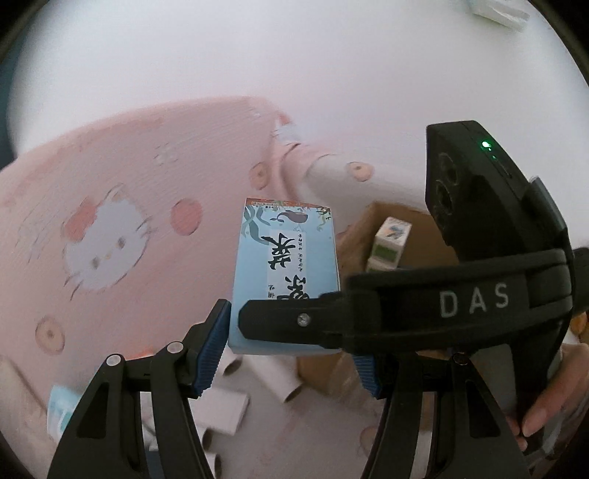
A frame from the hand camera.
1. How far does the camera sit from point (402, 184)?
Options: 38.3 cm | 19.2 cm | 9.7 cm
38.3 cm
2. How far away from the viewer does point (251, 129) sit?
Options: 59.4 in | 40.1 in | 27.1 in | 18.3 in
18.3 in
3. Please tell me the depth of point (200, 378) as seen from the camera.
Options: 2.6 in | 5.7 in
2.6 in
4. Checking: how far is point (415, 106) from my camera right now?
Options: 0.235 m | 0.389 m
0.389 m
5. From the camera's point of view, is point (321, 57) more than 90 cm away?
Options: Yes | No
No
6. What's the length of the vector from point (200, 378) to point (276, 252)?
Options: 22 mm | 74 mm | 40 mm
74 mm
